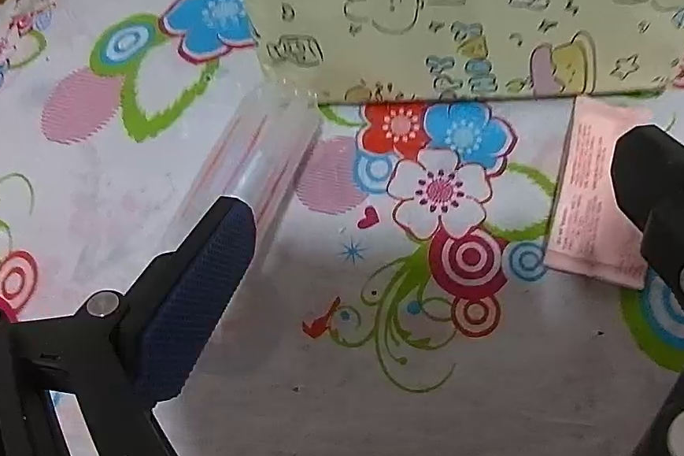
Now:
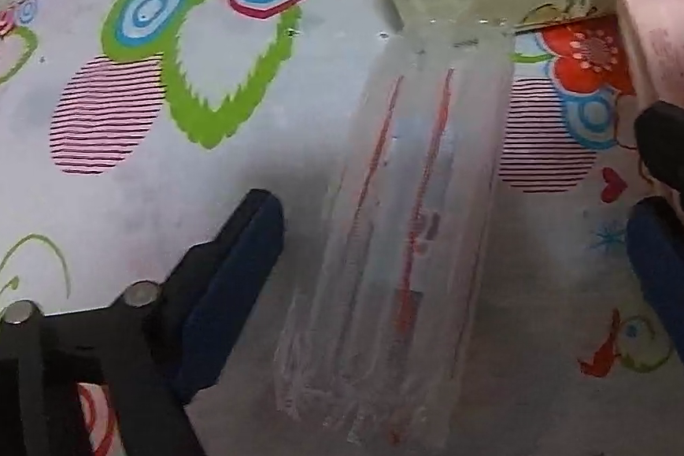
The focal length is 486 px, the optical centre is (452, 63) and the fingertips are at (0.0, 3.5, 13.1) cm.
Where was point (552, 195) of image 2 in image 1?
[325, 214]
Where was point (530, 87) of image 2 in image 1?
[340, 141]
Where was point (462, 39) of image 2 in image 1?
[284, 102]
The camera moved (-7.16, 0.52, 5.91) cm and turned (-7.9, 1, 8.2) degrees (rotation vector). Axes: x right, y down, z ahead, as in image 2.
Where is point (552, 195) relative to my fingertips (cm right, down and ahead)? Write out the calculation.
Same point in image 1: (325, 214)
Lens distortion: small
Without the rotation = (325, 214) rotated by (7.9, -1, -8.2) degrees = (338, 160)
Parallax in x = 338 - 552 = -214 px
Pixels from centre = 338 - 452 = -114 px
Depth = (focal length * move right - pixels from centre * move ahead) / parallax = (486 * (-7.16) - (-114) * 5.91) / (-214) = (-3479.76 - (-673.74)) / (-214) = -2806.02 / (-214) = 13.1 cm
Right of the camera: about 2.8 cm
Down from the camera: about 3.7 cm
From the fingertips = (right, down, depth) - fingertips = (2.8, 3.7, 13.1) - (0.0, 3.5, 13.1) = (2.8, 0.2, 0.0) cm
Is that point where the fingertips would close? maybe
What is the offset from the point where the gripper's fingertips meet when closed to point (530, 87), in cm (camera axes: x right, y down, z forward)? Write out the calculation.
Same point in image 1: (340, 141)
Lens distortion: small
Without the rotation = (340, 141) rotated by (7.9, -1, -8.2) degrees = (340, 89)
Parallax in x = 340 - 530 = -190 px
Pixels from centre = 340 - 452 = -112 px
Depth = (focal length * move right - pixels from centre * move ahead) / parallax = (486 * (-7.16) - (-112) * 5.91) / (-190) = (-3479.76 - (-661.92)) / (-190) = -2817.84 / (-190) = 14.8 cm
Right of the camera = (x - centre x) * depth / focal length = (530 - 452) * 14.8 / 486 = 2.4 cm
Down from the camera = (y - centre y) * depth / focal length = (87 - 63) * 14.8 / 486 = 0.7 cm
From the fingertips = (right, down, depth) - fingertips = (2.4, 0.7, 14.8) - (0.0, 3.5, 13.1) = (2.4, -2.8, 1.7) cm
Is that point where the fingertips would close? no
